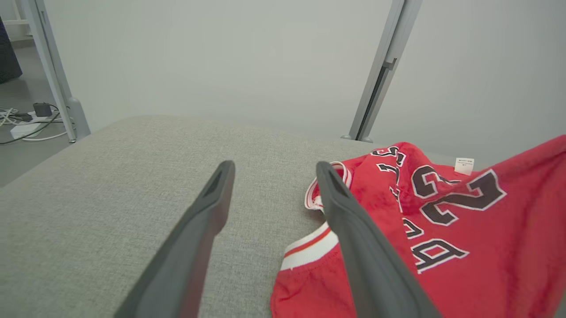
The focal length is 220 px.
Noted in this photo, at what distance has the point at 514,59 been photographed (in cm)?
58.1

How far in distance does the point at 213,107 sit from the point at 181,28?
0.793ft

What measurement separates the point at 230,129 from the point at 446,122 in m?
0.699

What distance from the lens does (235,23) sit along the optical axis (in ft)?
1.946

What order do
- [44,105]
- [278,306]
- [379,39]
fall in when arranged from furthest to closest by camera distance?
[44,105] > [379,39] > [278,306]

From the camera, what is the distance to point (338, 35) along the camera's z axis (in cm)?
59.1

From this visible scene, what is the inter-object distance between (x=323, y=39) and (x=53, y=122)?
51.97 inches

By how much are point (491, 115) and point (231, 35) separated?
2.776 feet

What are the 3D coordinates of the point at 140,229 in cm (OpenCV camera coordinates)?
(-13.8, 7.4, 20.8)

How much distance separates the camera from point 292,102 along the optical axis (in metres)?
0.699

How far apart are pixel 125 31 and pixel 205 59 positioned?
246mm

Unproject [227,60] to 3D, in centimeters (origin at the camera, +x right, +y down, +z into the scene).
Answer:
(-16.6, -27.8, 64.8)

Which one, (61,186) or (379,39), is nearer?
(61,186)

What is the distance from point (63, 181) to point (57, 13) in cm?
69.6

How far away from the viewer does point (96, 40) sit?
63.8cm

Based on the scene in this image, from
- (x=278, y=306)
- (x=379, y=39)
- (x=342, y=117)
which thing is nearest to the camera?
(x=278, y=306)

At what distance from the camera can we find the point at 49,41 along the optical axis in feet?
2.120

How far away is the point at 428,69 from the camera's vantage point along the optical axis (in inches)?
24.42

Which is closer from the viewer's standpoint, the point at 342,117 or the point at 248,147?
the point at 248,147

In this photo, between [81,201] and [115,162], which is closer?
[81,201]

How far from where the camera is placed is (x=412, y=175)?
0.879 feet

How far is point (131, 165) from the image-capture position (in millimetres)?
289

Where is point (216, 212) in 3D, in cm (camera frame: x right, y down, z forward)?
(-2.3, 2.1, 7.6)
